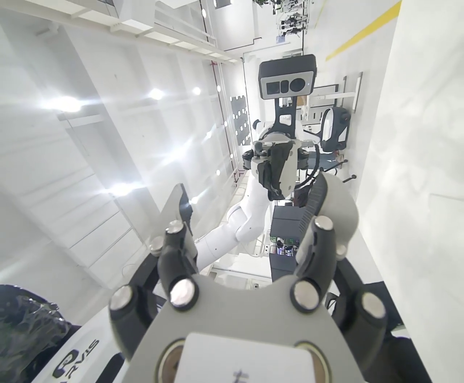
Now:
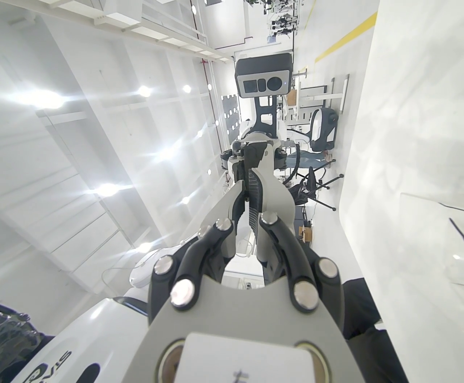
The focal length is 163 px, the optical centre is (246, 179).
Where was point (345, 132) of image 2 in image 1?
[358, 132]
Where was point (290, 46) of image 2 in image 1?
[300, 45]
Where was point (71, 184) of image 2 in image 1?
[88, 183]
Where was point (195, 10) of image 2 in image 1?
[205, 14]
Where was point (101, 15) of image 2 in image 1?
[117, 22]
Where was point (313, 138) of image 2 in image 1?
[324, 138]
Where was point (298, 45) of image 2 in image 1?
[307, 44]
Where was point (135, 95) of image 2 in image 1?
[147, 98]
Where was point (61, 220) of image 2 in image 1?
[78, 217]
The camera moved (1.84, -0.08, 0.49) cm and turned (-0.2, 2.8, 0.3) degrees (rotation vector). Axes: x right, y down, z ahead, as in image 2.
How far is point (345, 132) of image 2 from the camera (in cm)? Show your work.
Match in image 1: (358, 132)
Lens distortion: small
Without the rotation = (358, 132) rotated by (0.2, -2.8, -0.3) degrees = (347, 132)
Disparity in x = 347 - 345 = 2 px, too small to triangulate
Estimated depth ≈ 220.6 cm
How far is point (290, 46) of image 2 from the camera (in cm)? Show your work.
Match in image 1: (300, 45)
Lens distortion: small
Without the rotation = (300, 45) rotated by (0.2, -2.8, -0.3) degrees = (291, 46)
Disparity in x = 291 - 290 = 1 px, too small to triangulate
Estimated depth ≈ 570.4 cm
